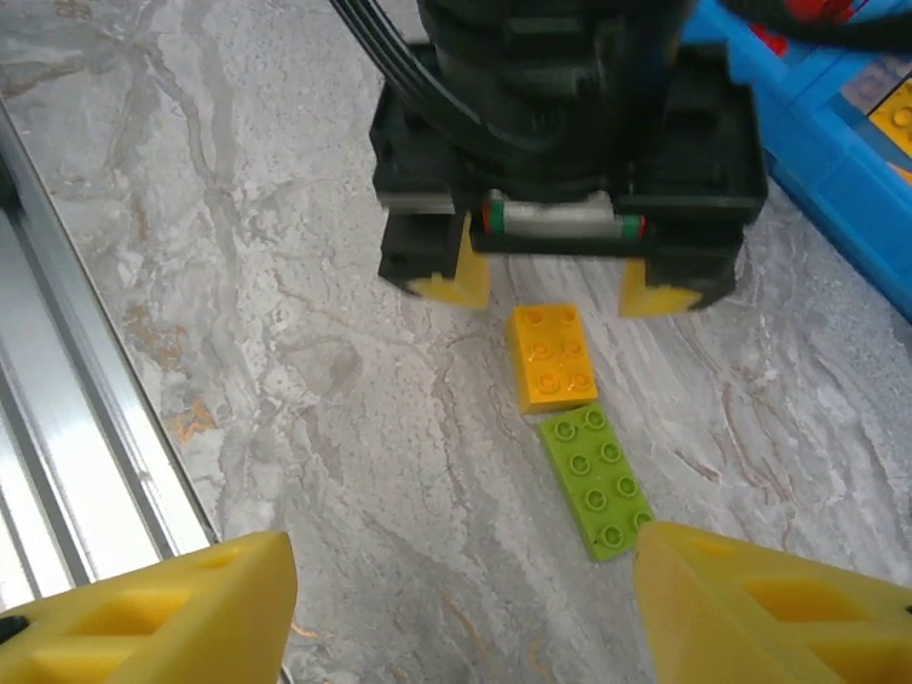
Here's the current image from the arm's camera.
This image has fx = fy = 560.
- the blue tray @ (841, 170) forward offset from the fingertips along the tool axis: 23.7 centimeters.
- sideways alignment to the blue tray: 20.6 centimeters right.
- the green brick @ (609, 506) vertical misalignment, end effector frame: 9.4 centimeters down.
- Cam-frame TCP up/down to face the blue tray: Up.
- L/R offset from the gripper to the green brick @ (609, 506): 6.5 centimeters right.
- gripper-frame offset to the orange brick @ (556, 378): 4.3 centimeters right; 4.8 centimeters down; 14.8 centimeters forward.
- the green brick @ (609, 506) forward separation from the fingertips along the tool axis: 11.7 centimeters.
